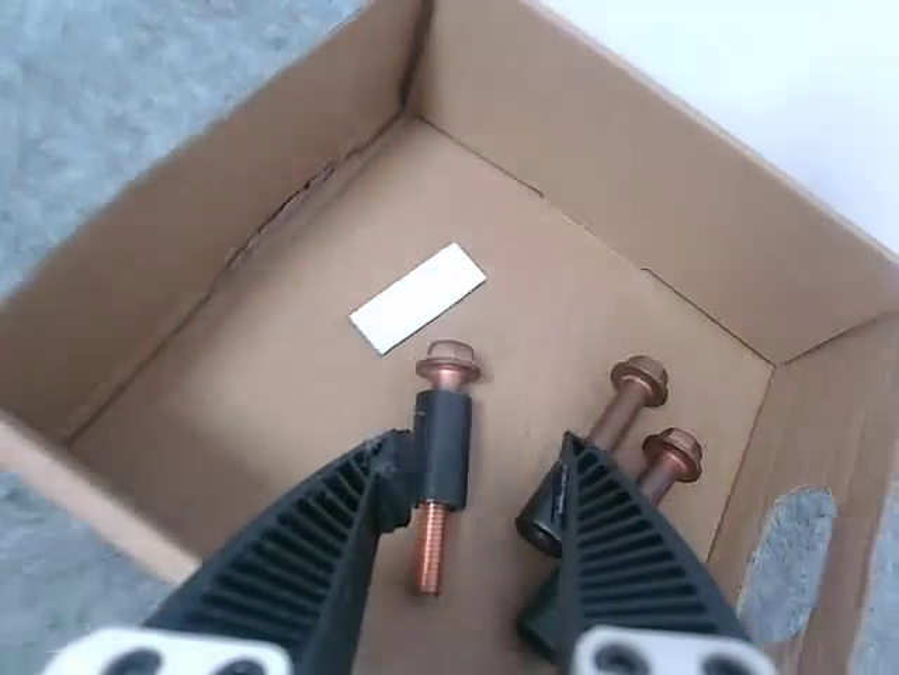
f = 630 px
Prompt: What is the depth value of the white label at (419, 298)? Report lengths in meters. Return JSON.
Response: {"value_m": 0.216}

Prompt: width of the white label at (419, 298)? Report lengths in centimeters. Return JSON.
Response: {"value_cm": 1.8}

